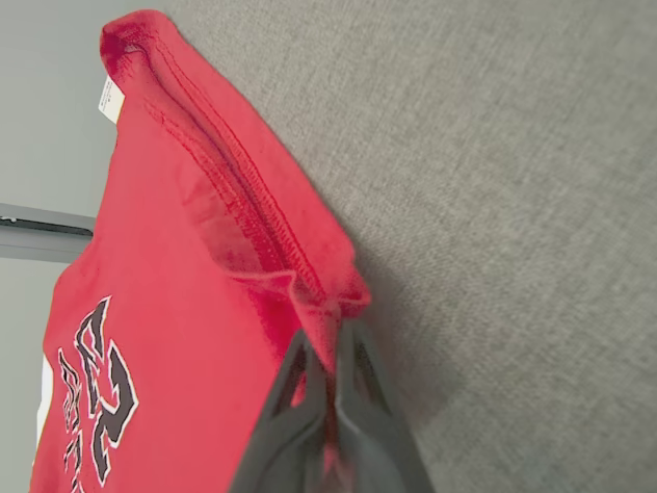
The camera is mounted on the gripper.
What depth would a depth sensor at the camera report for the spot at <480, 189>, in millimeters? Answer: about 95 millimetres
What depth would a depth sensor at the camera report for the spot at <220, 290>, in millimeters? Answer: about 163 millimetres
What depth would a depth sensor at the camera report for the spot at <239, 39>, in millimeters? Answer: about 188 millimetres
